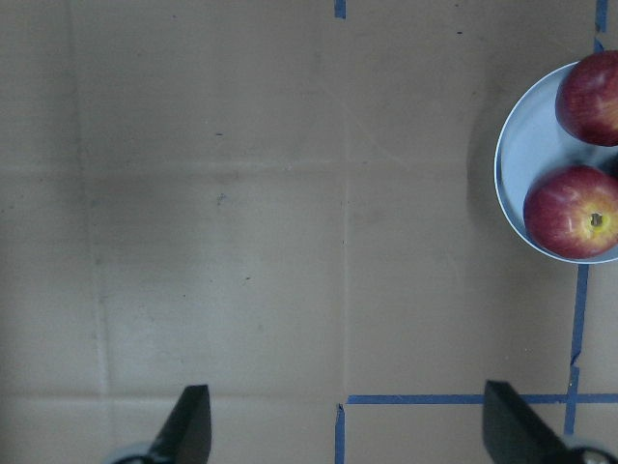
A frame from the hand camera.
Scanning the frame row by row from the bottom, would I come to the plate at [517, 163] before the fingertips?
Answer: No
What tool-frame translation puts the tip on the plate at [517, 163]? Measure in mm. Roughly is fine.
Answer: Right 177 mm, up 95 mm, forward 270 mm
